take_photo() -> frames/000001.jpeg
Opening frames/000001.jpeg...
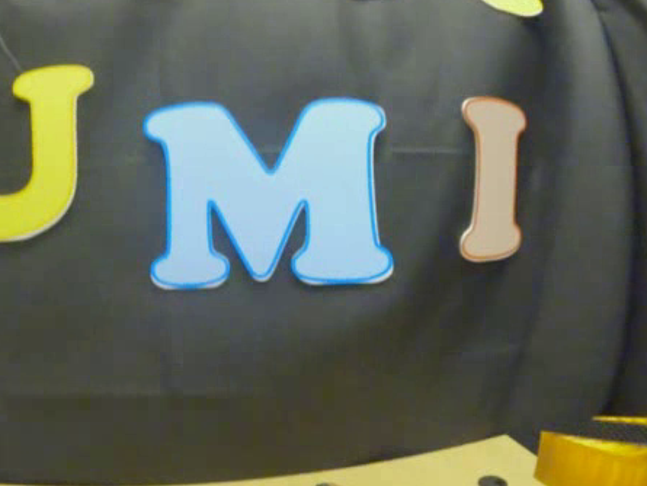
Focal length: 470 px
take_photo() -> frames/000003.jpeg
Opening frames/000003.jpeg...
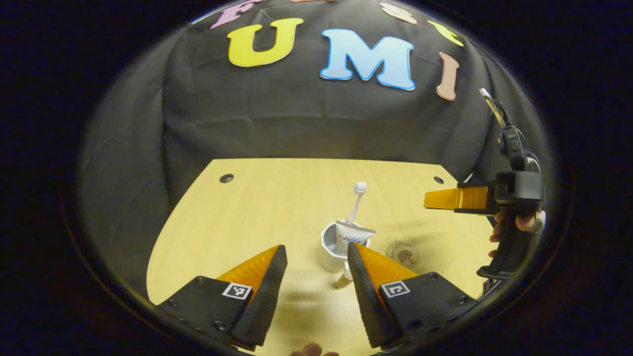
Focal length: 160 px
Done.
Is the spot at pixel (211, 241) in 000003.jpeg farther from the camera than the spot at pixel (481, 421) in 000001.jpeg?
No
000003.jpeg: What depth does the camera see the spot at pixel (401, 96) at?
20.2 in
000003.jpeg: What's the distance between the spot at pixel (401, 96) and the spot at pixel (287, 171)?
24.2 in
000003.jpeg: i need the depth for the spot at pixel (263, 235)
14.0 in
